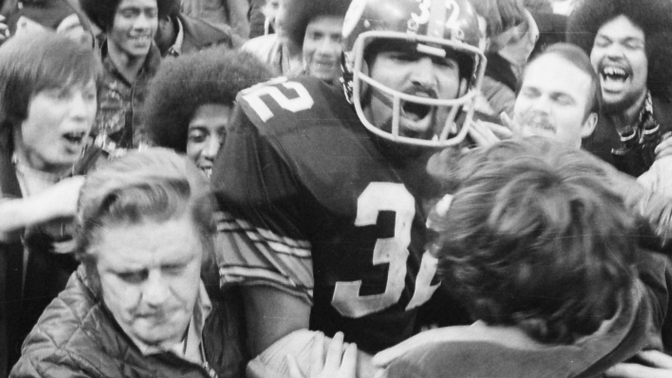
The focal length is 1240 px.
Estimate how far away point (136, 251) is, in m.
1.95
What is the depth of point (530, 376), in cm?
177.5
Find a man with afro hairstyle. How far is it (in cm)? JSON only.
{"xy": [125, 35], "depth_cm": 289.6}
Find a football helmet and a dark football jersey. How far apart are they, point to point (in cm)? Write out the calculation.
Football helmet: pixel (424, 33), depth ≈ 204.8 cm
Dark football jersey: pixel (325, 212), depth ≈ 205.2 cm
Gap in the image plane ≈ 33.8 cm
Depth gap = 205.2 - 204.8 = 0.4 cm
Total distance = √(gap in the image plane² + depth gap²) = √(33.8² + 0.4²) = 33.8 cm
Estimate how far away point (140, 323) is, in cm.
197.9
